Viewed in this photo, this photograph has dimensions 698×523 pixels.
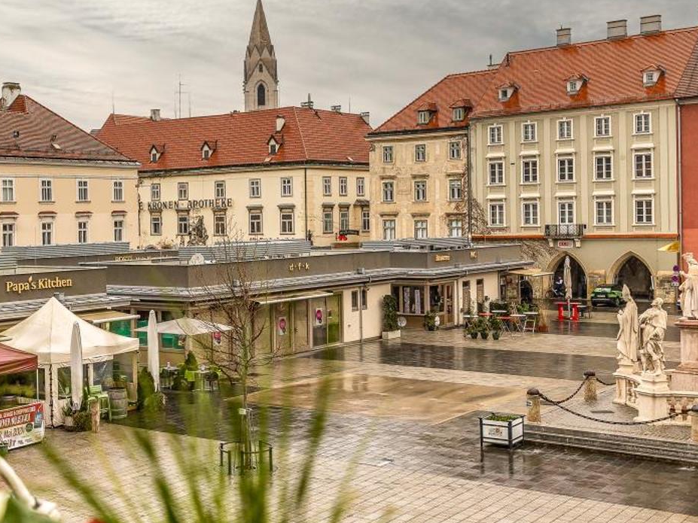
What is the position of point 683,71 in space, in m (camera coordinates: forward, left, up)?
(51.62, -15.80, 9.16)

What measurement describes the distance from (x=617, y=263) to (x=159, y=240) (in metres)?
29.7

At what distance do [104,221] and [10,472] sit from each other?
46.2 meters

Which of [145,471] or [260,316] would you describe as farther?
[260,316]

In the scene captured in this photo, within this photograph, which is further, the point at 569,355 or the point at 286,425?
the point at 569,355

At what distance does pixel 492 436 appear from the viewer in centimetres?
2090

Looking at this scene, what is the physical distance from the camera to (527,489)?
707 inches

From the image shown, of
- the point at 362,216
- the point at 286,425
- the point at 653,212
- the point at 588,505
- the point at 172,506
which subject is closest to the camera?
the point at 172,506

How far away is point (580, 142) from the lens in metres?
53.5

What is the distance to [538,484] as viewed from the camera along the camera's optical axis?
1830 cm

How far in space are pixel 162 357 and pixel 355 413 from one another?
740 cm

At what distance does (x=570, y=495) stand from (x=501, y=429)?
336cm

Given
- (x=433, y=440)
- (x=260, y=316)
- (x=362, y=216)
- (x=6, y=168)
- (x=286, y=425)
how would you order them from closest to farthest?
(x=286, y=425) → (x=433, y=440) → (x=260, y=316) → (x=6, y=168) → (x=362, y=216)

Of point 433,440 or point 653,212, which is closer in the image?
point 433,440

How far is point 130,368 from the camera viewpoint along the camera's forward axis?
25.9 meters

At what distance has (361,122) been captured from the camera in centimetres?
7180

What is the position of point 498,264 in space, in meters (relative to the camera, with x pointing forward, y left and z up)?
(47.00, -6.54, -0.11)

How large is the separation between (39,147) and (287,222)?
21.1 meters

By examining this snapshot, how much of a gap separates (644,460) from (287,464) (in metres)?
19.9

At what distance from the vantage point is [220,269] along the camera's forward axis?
29.9m

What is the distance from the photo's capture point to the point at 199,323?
87.7 ft

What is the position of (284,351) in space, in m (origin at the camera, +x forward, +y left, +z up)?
(33.76, 2.16, -2.94)

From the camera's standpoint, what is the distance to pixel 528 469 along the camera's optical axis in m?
19.5
